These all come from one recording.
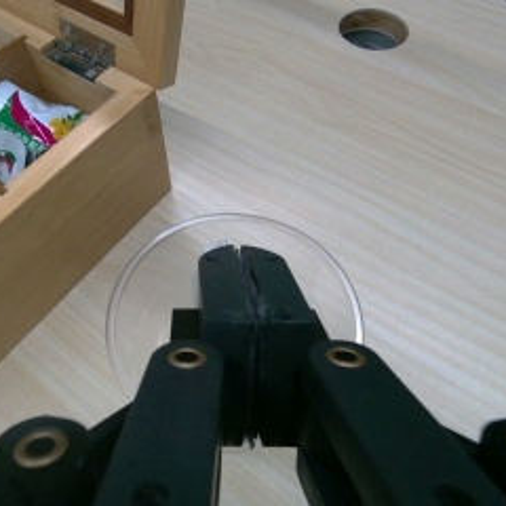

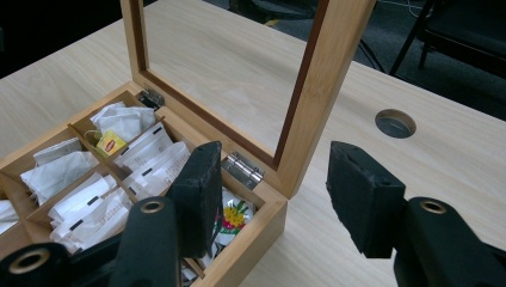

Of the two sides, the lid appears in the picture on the right.
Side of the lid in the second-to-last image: left.
